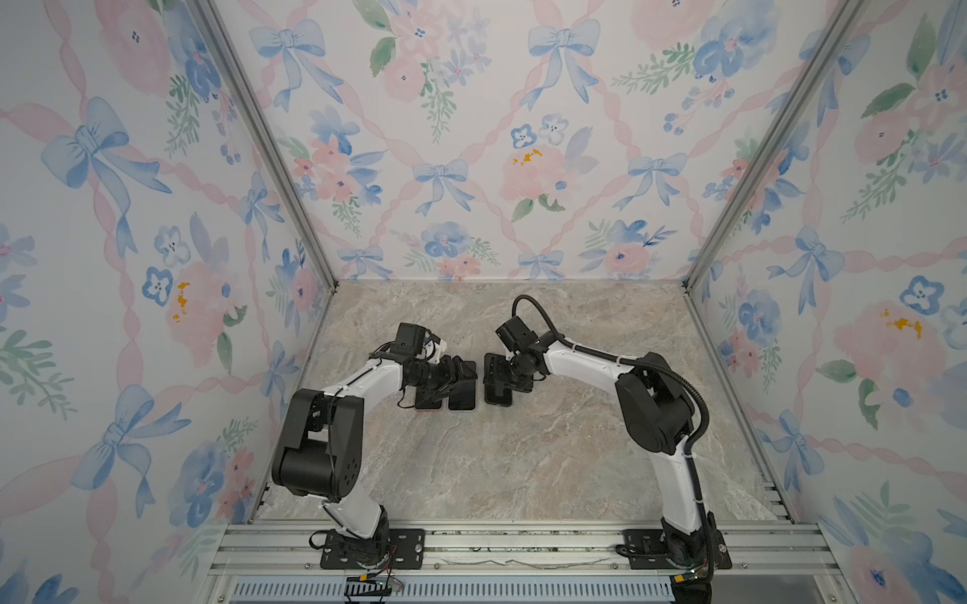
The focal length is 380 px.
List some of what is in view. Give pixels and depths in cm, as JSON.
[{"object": "aluminium rail frame", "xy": [409, 562], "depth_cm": 74.7}]
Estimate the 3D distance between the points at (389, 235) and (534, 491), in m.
0.807
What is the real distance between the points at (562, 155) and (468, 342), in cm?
55.8
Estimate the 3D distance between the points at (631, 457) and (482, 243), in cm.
71.8
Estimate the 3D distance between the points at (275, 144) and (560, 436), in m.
0.985
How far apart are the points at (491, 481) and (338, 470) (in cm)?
46.0
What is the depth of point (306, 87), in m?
0.819
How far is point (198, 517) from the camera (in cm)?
70.3
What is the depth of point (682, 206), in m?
1.052
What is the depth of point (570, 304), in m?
1.180
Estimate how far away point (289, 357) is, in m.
1.033
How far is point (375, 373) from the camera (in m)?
0.620
